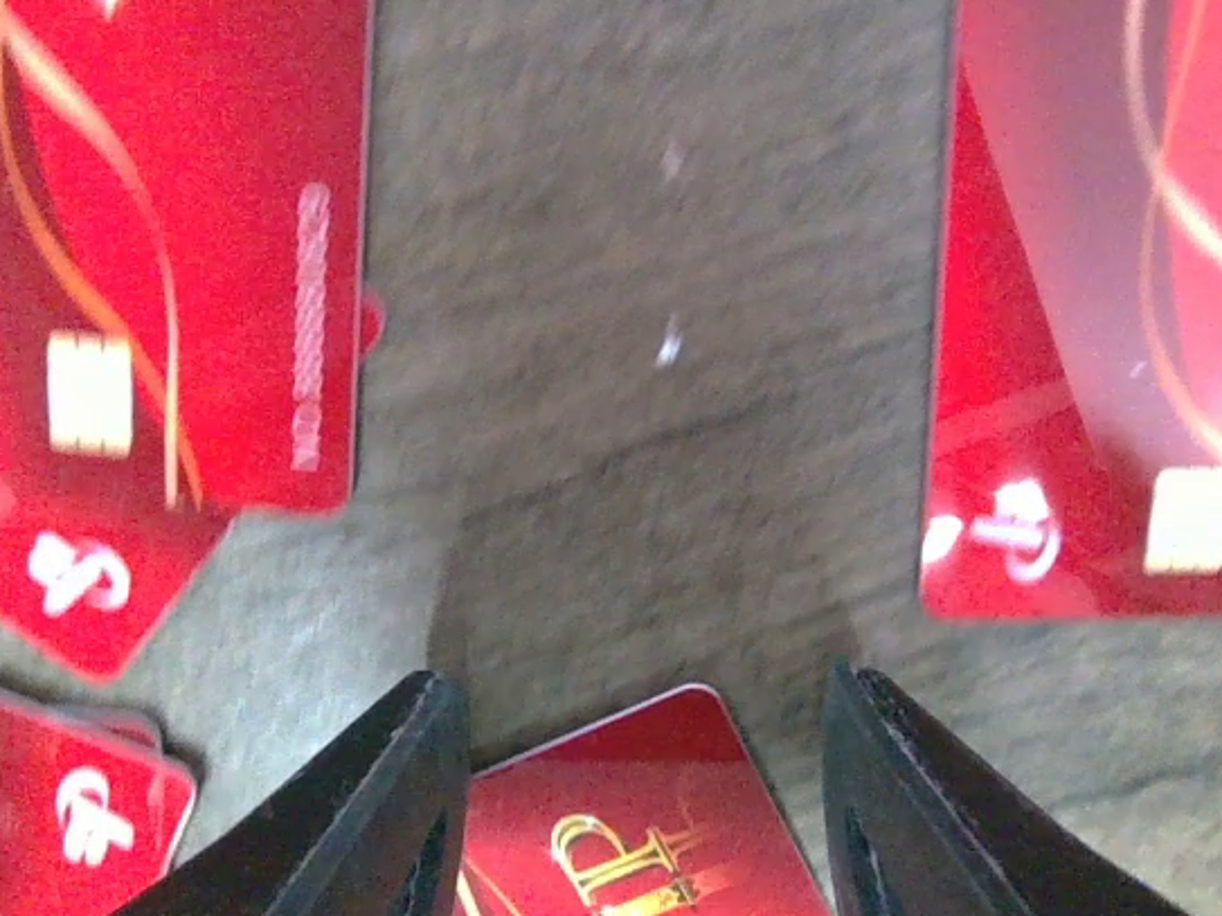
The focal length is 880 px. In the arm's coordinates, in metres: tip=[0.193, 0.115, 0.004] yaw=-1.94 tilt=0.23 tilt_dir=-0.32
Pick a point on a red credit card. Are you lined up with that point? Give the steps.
Red credit card: at (635, 836)
Spot straight below the gripper: (642, 726)
Offset right in the picture: about -0.001 m
Offset up in the picture: about -0.011 m
Picture right, in the arm's axes = (cos(yaw), sin(yaw)) = (cos(-1.94), sin(-1.94)) = (-0.361, -0.933)
Picture up, in the arm's axes = (-sin(yaw), cos(yaw)) = (0.933, -0.361)
Move = offset right * picture right + offset up * picture up = -0.001 * (-0.361, -0.933) + (-0.011) * (0.933, -0.361) = (-0.010, 0.005) m
Target = tip + move = (0.193, 0.115) + (-0.010, 0.005) = (0.183, 0.120) m
Length of the move = sqrt((-0.010)^2 + 0.005^2) = 0.011 m
Lined up (within 0.02 m)? 0.011 < 0.02, so yes
